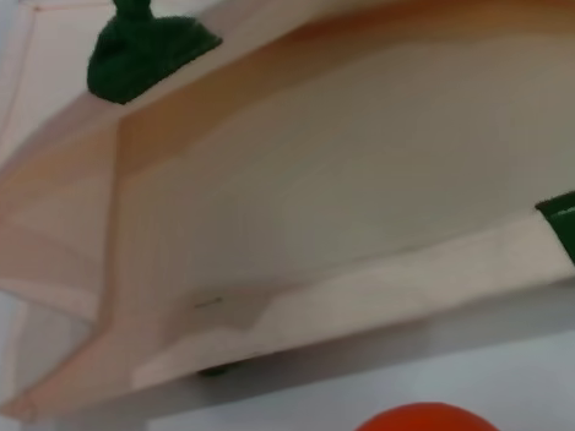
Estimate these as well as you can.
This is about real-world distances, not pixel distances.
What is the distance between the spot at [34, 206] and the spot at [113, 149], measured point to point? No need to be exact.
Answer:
about 3 inches
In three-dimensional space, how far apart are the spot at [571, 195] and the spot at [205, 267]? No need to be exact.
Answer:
about 6 inches
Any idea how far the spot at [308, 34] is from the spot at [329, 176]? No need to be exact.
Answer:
about 4 inches
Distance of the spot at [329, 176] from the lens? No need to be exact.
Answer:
about 13 inches
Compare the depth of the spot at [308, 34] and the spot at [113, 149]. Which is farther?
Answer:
the spot at [308, 34]
